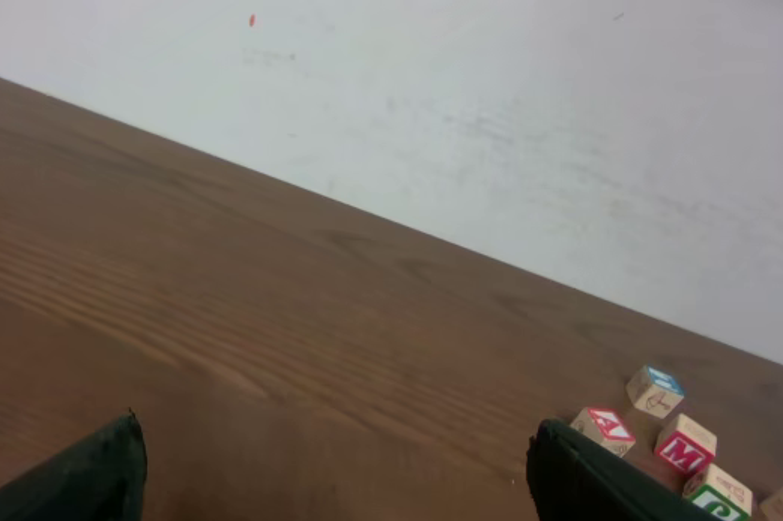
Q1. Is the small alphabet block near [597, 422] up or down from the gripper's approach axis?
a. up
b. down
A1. b

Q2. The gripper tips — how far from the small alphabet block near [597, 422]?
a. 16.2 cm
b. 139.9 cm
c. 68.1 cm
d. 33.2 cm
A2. d

